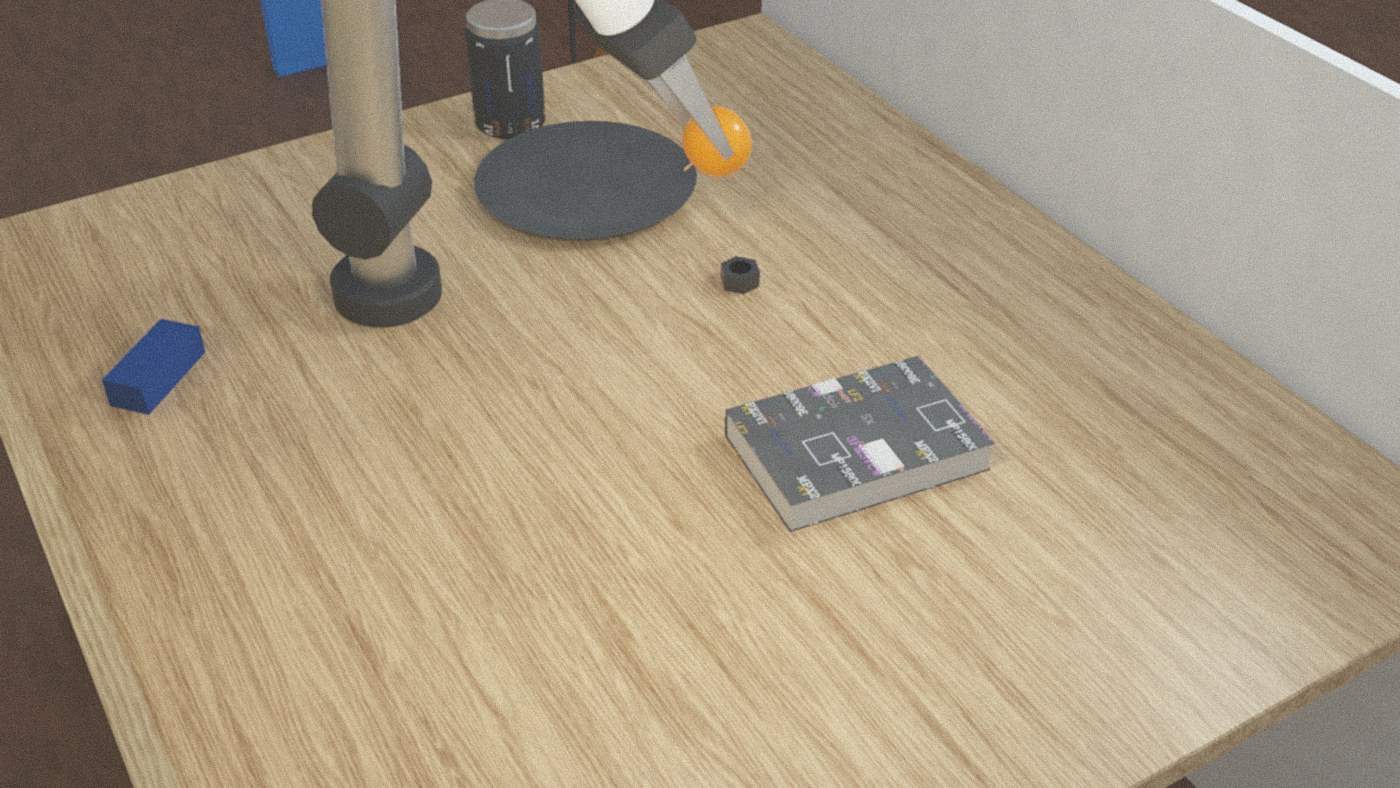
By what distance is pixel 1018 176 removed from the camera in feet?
5.89

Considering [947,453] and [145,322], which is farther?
[145,322]

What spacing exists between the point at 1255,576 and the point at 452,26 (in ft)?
8.40

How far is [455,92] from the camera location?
3.22m

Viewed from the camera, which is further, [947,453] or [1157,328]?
[1157,328]

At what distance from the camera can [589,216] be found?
1.75 meters

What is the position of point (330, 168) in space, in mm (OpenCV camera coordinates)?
(-442, -269, 1841)

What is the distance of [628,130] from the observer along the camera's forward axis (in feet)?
6.18

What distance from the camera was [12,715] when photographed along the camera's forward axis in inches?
77.50

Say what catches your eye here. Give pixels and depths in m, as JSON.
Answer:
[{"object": "plate", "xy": [585, 179], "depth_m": 1.816}, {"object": "block", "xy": [154, 366], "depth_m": 1.496}]

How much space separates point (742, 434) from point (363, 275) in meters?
0.45

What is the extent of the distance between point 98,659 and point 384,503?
56.9 centimetres

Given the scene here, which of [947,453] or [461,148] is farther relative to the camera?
[461,148]

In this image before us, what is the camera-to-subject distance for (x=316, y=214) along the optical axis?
1.53m

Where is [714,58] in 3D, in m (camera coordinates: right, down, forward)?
(0.019, -0.448, 2.057)

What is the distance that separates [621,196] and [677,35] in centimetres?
54.3

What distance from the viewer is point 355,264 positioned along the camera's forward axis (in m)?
1.58

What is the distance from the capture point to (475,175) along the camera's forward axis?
5.906 feet
